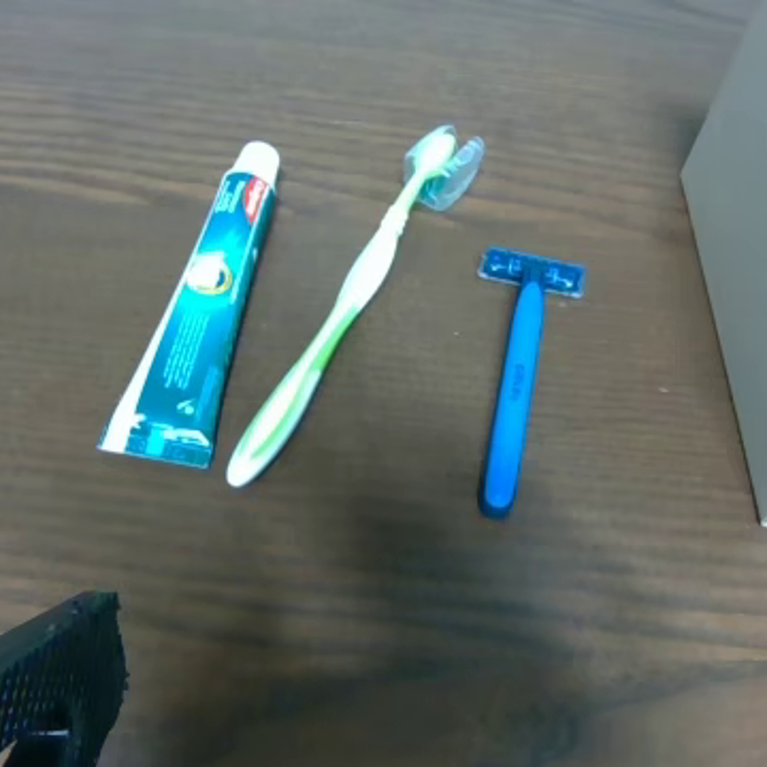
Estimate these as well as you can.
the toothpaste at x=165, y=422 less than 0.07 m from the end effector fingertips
Nope
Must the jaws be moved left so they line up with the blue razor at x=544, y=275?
Nope
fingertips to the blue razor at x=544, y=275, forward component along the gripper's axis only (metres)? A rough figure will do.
0.20 m or so.
